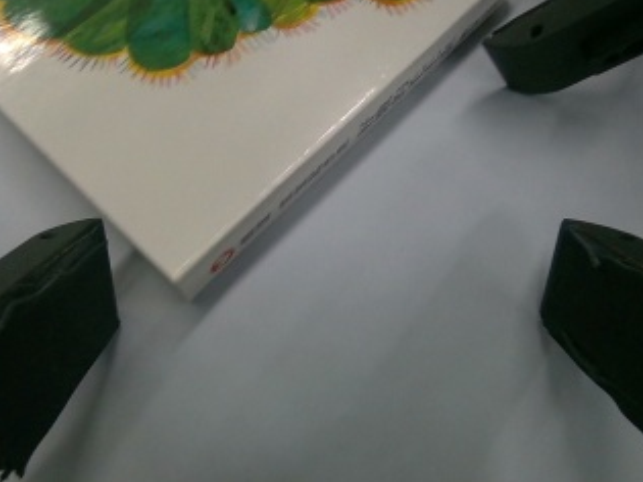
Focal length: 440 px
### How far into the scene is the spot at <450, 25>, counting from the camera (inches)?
4.3 inches

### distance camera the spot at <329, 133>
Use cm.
9.7 centimetres

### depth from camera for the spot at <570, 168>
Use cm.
11.4 centimetres

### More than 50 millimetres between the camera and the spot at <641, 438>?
Yes

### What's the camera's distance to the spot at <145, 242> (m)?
0.085 metres

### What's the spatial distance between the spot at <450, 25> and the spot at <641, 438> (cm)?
10.1 centimetres

